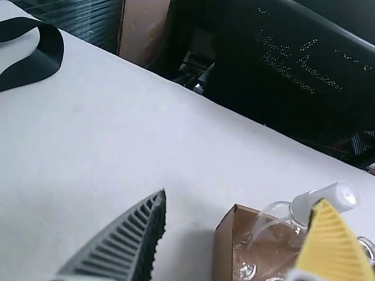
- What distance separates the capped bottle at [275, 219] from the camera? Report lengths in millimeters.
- 212 millimetres
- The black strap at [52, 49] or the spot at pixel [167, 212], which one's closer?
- The spot at pixel [167, 212]
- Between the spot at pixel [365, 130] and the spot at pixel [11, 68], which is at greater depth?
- The spot at pixel [365, 130]
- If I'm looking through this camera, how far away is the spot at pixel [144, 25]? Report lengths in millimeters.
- 1320 millimetres
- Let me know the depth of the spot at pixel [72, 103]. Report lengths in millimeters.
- 377 millimetres
